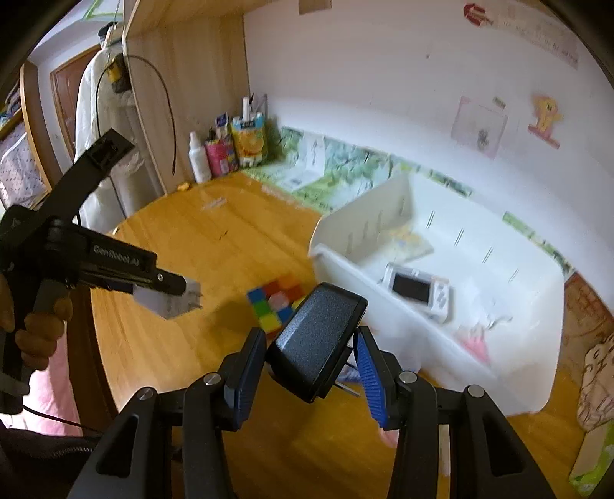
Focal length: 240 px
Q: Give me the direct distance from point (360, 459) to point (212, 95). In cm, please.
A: 70.7 cm.
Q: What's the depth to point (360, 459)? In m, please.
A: 0.170 m.
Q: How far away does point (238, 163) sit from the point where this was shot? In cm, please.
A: 54.2 cm.
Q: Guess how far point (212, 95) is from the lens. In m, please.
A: 0.417 m.
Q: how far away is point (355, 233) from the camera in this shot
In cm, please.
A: 32.4 cm.
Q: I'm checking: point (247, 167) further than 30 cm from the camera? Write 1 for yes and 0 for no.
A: 1
